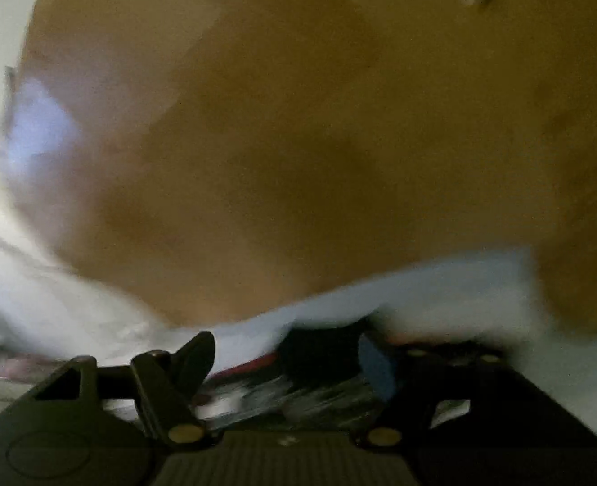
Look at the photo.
- the point at [433, 208] depth (from camera): 302 mm
- far object the point at [456, 32] vs the point at [365, 79]: the point at [365, 79]
- the point at [263, 111] range from camera: 280 mm
- the point at [405, 195] camera range: 303 mm
